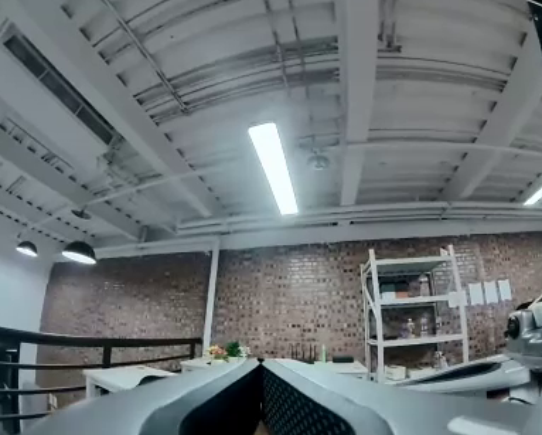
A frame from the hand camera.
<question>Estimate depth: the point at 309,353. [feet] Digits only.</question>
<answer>7.8</answer>
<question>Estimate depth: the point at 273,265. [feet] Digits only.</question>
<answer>10.1</answer>
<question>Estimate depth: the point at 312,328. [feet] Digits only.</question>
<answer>8.3</answer>
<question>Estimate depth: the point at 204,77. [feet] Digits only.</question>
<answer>5.4</answer>
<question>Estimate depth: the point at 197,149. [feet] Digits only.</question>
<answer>7.8</answer>
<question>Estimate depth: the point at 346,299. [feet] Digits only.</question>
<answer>8.6</answer>
